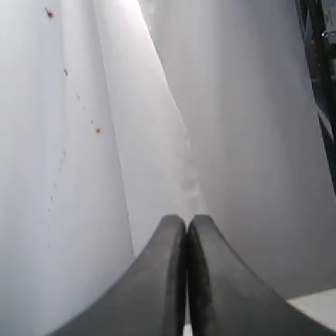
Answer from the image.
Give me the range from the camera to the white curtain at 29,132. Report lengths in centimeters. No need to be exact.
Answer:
approx. 82 cm
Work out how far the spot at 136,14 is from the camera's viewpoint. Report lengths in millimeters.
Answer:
approx. 777 mm
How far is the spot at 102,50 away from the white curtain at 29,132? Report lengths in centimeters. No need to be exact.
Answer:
approx. 20 cm
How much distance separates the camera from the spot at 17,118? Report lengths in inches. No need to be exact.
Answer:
approx. 32 in
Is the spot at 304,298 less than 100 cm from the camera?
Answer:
yes
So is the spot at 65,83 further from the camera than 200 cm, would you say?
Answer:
no
